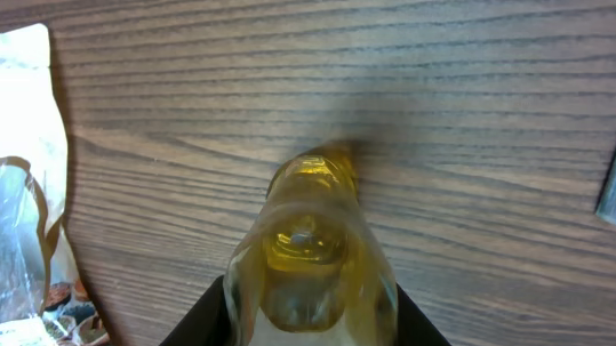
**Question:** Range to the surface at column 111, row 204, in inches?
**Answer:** 8.9

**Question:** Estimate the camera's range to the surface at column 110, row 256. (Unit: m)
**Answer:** 0.232

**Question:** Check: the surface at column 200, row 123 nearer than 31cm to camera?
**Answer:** yes

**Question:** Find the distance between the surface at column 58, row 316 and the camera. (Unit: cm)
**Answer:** 21.4

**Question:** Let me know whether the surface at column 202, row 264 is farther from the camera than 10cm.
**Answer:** yes

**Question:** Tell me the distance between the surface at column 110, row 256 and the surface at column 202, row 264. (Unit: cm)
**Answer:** 6.2

